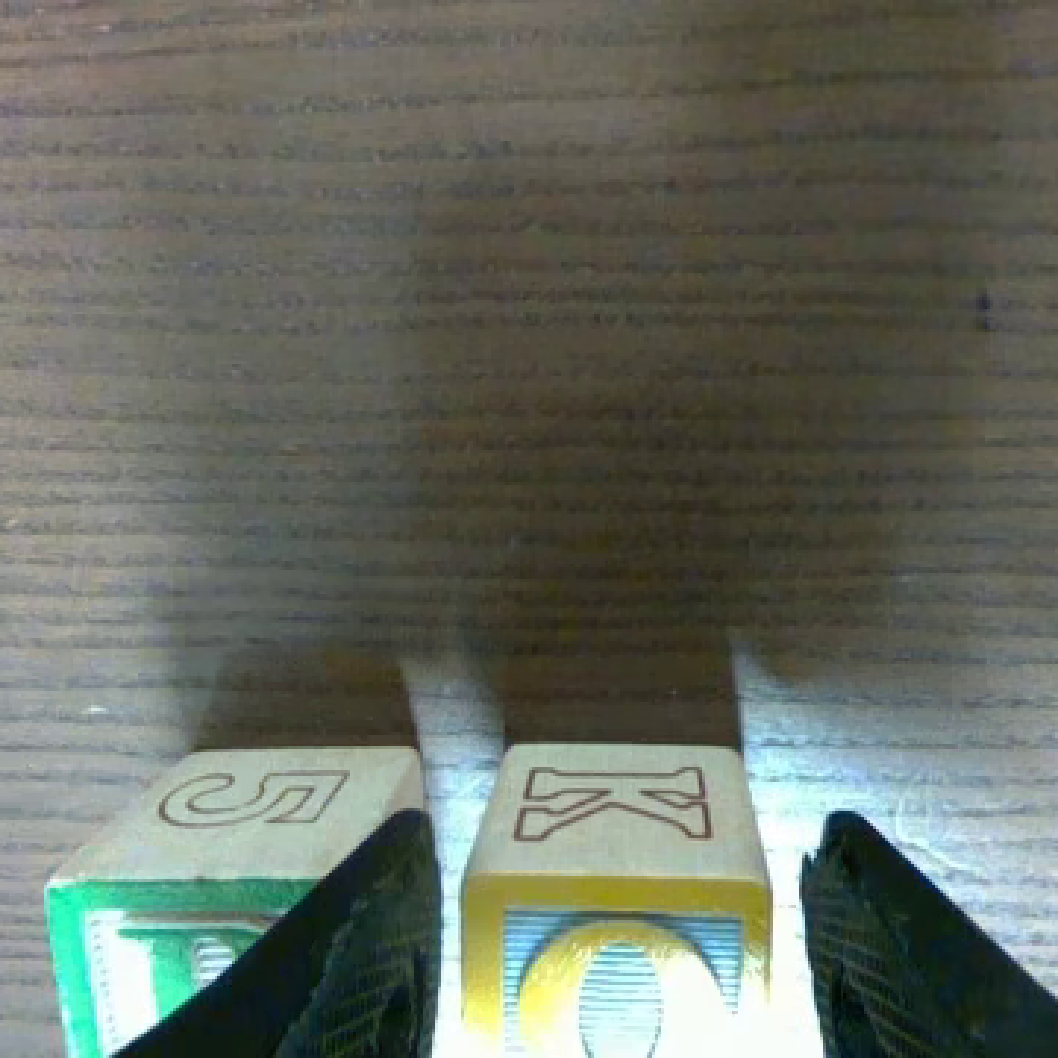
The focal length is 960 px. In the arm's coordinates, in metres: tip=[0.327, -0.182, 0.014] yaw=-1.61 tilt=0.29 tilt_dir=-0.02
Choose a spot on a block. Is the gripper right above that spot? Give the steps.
Block: at (251, 818)
Where the gripper would land: (605, 868)
Offset right in the picture ≈ -0.038 m
Offset up in the picture ≈ 0.002 m
Picture right, in the arm's axes = (cos(yaw), sin(yaw)) = (cos(-1.61), sin(-1.61)) = (-0.039, -0.999)
Picture up, in the arm's axes = (-sin(yaw), cos(yaw)) = (0.999, -0.039)
Move = offset right × picture right + offset up × picture up = -0.038 × (-0.039, -0.999) + 0.002 × (0.999, -0.039) = (0.003, 0.038) m
New position = tip + move = (0.327, -0.182) + (0.003, 0.038) = (0.330, -0.144) m
Length of the move = √(0.003² + 0.038²) = 0.038 m
Lined up (within 0.02 m)? 0.038 ≥ 0.02, so no
